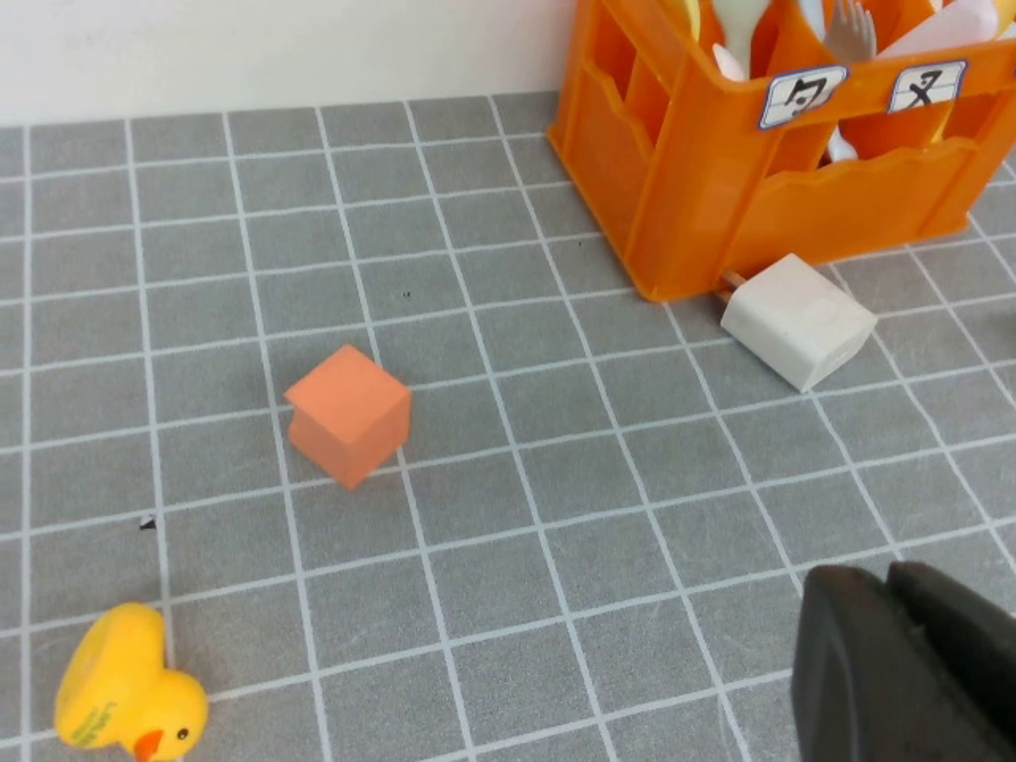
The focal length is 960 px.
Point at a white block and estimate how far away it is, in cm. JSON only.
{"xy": [788, 313], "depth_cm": 45.1}
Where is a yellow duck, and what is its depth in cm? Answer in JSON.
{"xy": [118, 697], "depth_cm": 30.6}
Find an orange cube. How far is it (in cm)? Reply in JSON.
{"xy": [351, 421], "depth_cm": 37.8}
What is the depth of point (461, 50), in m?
0.538
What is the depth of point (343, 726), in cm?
34.6
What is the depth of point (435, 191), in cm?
51.4
